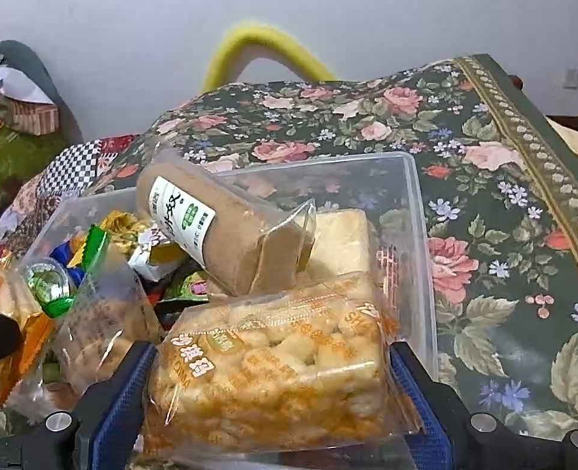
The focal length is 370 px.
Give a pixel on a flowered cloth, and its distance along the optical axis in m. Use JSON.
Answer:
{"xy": [517, 279], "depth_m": 0.186}

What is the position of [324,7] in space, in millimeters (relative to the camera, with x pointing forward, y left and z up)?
(1087, -131, 778)

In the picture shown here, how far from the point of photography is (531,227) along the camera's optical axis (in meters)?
0.21

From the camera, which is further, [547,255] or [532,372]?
[547,255]

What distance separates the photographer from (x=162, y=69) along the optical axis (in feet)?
4.20

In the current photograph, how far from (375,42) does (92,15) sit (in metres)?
1.07

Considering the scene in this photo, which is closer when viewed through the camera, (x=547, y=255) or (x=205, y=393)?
(x=205, y=393)

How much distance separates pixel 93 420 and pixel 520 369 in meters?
0.18

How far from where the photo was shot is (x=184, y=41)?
1198mm

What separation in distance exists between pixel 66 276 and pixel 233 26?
1.24m

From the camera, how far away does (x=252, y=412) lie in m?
0.09

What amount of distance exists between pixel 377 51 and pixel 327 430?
1.34 m

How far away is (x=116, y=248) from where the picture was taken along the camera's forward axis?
0.513ft

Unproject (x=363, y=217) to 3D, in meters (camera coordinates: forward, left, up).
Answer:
(0.171, -0.035, 0.008)

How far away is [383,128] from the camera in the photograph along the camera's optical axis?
388 mm

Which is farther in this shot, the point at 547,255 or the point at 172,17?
the point at 172,17

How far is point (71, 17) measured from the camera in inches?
43.42

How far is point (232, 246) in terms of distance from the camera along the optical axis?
130 millimetres
